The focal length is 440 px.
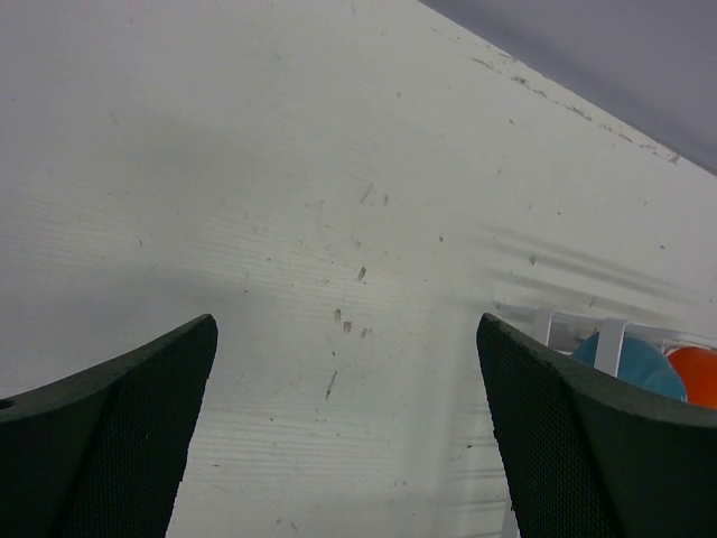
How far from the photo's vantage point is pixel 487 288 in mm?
352

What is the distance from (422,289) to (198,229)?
161 millimetres

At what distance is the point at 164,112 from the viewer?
24.2 centimetres

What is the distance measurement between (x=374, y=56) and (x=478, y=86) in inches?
3.68

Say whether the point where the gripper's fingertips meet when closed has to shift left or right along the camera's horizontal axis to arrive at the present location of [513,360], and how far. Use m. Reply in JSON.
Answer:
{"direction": "right", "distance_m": 0.047}

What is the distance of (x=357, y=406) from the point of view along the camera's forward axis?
30.2 centimetres

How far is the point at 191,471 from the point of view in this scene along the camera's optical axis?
0.25m

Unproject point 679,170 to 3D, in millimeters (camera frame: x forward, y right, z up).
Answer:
(471, 343, 111)

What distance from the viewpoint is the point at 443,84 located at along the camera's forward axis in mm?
327

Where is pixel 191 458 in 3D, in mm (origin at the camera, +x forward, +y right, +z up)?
(253, -102, -109)

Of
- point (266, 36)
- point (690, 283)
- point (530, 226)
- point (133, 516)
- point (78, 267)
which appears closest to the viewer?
point (133, 516)

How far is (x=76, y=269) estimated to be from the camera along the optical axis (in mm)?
225

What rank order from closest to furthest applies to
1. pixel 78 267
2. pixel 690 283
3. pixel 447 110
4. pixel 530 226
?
pixel 78 267 < pixel 447 110 < pixel 530 226 < pixel 690 283

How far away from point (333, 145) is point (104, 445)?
0.774 ft

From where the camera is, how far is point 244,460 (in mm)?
267

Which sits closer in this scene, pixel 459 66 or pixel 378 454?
pixel 378 454

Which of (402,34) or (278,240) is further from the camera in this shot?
(402,34)

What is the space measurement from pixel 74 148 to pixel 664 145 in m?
0.54

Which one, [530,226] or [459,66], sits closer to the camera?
[459,66]

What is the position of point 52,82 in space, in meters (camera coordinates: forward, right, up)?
(0.218, -0.159, 0.096)

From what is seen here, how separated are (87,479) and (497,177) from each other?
13.25 inches

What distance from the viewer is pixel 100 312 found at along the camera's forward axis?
0.756 feet

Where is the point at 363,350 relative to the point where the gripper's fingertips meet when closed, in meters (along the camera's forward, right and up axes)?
(0.154, 0.007, -0.029)

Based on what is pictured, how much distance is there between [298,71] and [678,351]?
40.0 centimetres

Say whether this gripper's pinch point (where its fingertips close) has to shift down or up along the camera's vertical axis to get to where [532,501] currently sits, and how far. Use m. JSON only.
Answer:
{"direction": "down", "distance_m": 0.031}

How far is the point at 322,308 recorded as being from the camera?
28.8cm

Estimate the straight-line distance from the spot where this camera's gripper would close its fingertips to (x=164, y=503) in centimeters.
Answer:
6.7
